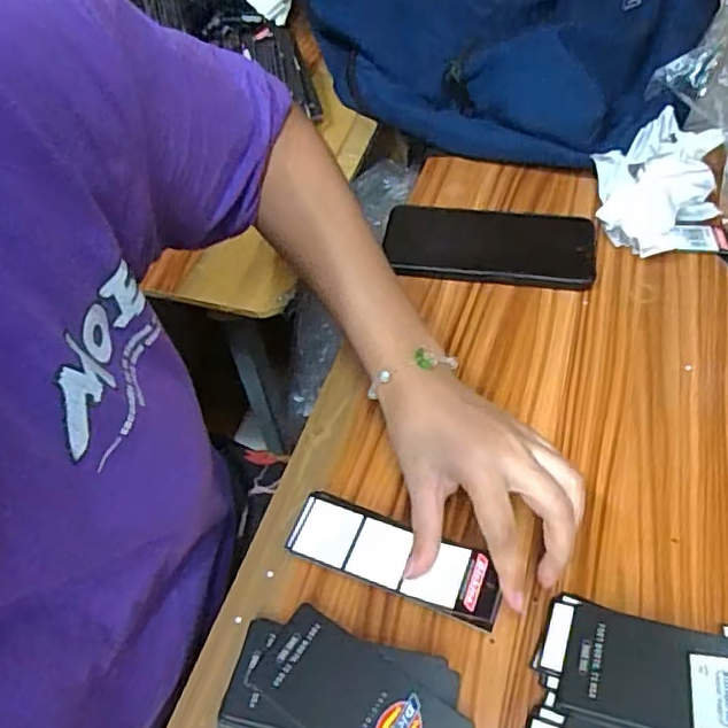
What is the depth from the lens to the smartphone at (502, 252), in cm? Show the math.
Edges: (383, 238), (596, 256)
Physical size parallel to the image plane ≈ 17.7 cm
Size in the image = √((596 - 383)² + (256 - 238)²) = 214 px
Focal length ≈ 650 px
Distance from the camera = focal length · physical size / size in the image = 650 · 17.7 / 214 = 53.8 cm
